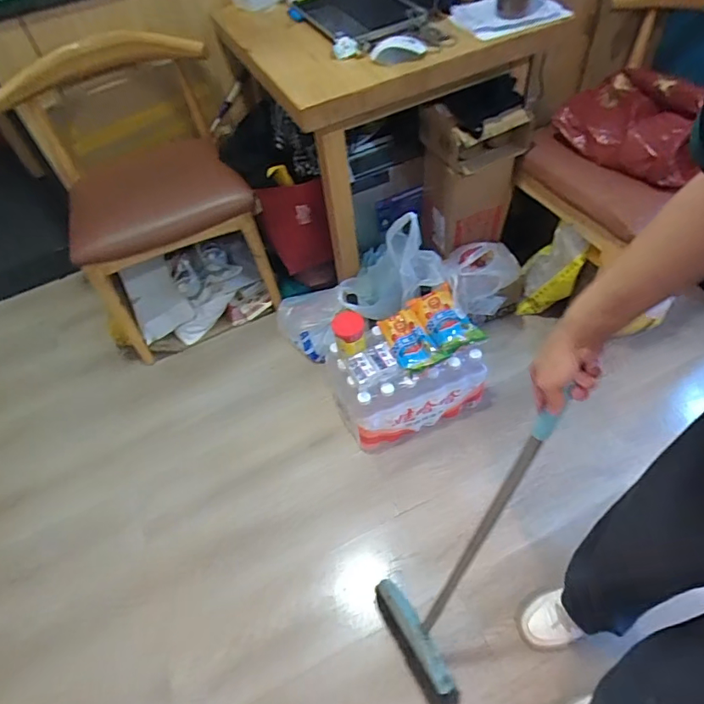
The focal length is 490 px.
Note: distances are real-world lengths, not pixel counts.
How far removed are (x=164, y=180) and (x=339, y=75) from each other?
76.6 cm

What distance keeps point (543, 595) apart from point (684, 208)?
948 millimetres

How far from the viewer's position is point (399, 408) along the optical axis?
1240mm

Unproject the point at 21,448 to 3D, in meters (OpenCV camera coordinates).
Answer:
(-1.018, 0.297, 1.514)

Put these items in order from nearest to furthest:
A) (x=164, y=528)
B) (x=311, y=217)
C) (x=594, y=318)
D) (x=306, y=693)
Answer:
(x=594, y=318)
(x=306, y=693)
(x=164, y=528)
(x=311, y=217)

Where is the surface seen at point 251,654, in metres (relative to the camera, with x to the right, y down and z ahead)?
(-0.222, 0.667, 1.083)

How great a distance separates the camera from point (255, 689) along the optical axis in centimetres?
103.8

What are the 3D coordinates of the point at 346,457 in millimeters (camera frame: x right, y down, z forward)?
(-15, 292, 1359)

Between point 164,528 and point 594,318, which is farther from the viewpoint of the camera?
point 164,528

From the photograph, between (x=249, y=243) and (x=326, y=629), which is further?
(x=249, y=243)

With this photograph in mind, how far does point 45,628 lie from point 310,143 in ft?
4.58

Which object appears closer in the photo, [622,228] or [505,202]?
[622,228]

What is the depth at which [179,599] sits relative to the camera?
3.823 ft

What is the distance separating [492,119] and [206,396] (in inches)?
44.05

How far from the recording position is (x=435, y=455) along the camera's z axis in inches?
52.34

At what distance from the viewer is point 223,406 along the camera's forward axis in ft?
4.98

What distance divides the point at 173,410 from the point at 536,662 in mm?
1148

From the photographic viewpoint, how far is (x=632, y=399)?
56.58 inches

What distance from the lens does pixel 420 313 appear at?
126.7cm

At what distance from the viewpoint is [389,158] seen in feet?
4.96

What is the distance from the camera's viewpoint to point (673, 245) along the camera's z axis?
0.43m

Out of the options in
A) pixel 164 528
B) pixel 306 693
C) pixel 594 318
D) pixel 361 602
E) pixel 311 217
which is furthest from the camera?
pixel 311 217

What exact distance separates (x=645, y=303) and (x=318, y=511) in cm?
100.8
